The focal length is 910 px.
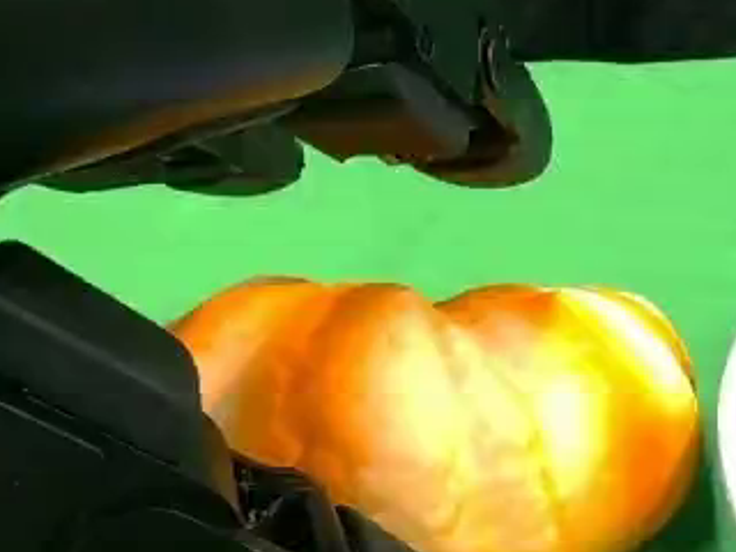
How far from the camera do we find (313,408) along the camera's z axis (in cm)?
12.5

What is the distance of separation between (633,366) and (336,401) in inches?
1.99

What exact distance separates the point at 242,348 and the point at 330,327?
15 millimetres

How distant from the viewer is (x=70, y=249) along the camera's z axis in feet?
1.108

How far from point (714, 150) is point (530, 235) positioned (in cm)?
9.0

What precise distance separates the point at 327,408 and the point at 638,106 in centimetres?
30.2

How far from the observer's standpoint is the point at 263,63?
80 millimetres

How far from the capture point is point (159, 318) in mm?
275

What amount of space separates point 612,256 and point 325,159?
15.6 centimetres

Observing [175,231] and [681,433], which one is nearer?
[681,433]

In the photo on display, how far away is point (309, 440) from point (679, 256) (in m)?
0.170

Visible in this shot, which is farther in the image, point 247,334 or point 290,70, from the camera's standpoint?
point 247,334

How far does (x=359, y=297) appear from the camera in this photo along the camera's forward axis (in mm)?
139

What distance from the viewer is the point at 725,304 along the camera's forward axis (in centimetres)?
23.2

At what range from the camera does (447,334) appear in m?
0.135

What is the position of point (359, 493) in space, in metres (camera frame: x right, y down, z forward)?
(-0.001, 0.029, 0.120)

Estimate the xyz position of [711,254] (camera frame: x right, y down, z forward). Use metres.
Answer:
(0.098, -0.006, 0.258)

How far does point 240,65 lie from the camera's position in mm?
78

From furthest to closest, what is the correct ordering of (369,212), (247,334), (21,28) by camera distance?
1. (369,212)
2. (247,334)
3. (21,28)

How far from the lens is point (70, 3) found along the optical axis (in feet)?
0.214

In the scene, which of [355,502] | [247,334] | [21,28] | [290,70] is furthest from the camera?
[247,334]

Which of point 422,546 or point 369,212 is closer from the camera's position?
point 422,546

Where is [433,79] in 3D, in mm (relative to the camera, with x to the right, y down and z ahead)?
(9, -27, 125)
